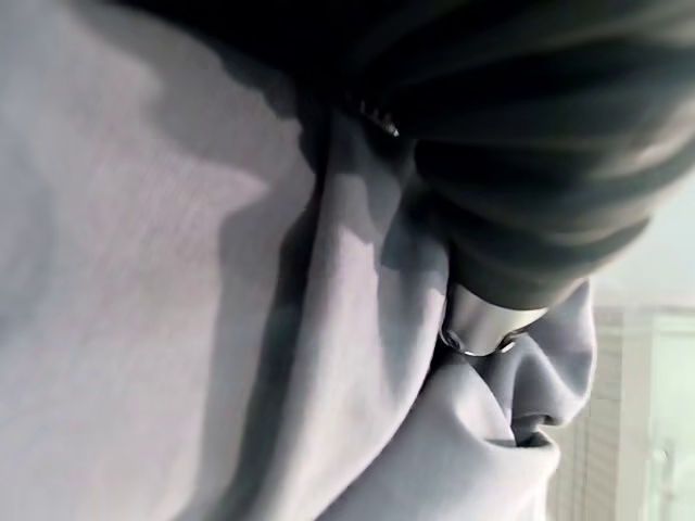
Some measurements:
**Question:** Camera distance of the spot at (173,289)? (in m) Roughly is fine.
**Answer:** The spot at (173,289) sits about 0.06 metres away.

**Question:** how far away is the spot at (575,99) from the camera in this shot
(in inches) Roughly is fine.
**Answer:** Its depth is about 2 inches.

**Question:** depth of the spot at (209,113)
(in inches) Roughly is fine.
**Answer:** Around 3 inches.

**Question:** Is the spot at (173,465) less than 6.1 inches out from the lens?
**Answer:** yes

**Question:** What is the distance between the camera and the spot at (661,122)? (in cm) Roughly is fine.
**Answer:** Roughly 5 centimetres from the viewpoint.

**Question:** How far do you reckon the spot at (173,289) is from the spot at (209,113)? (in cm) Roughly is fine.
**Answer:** About 4 centimetres, straight-line.

